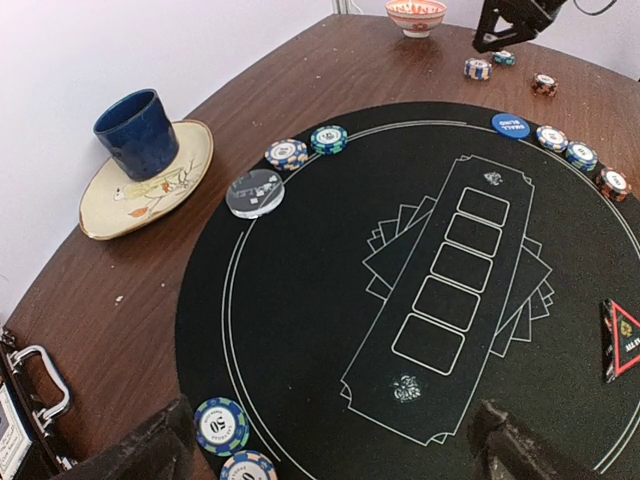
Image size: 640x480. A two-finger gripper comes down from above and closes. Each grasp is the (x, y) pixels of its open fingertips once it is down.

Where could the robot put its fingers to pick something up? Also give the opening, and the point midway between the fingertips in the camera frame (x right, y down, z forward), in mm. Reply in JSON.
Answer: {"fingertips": [[560, 161], [570, 139]], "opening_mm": 56, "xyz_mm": [273, -116, 312]}

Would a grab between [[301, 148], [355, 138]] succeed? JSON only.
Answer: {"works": false, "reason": "blocked"}

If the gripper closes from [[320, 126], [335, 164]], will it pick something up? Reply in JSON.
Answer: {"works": true}

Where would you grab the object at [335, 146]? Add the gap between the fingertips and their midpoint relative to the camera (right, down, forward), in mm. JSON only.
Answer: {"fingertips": [[322, 124], [341, 164]], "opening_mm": 83, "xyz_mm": [3, -120, 365]}

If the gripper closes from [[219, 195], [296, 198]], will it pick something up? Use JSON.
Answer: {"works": true}

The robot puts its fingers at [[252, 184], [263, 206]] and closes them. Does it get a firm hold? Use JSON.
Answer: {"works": false, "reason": "too_narrow"}

